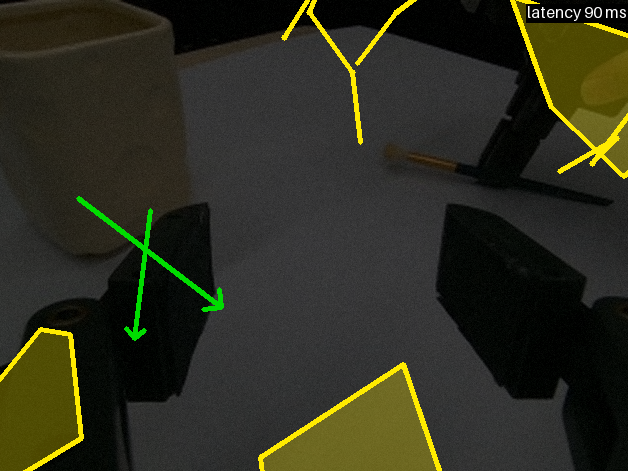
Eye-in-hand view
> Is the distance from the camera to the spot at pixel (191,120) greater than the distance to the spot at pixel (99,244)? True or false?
True
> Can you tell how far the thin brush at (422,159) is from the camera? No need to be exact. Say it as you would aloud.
Thirty-one centimetres
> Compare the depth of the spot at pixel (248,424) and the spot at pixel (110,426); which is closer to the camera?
The spot at pixel (110,426)
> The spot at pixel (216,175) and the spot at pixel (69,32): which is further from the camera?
The spot at pixel (216,175)
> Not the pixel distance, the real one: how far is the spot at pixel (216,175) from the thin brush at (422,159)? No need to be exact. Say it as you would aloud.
Fifteen centimetres
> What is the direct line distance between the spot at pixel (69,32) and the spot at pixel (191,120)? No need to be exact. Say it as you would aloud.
Thirteen centimetres
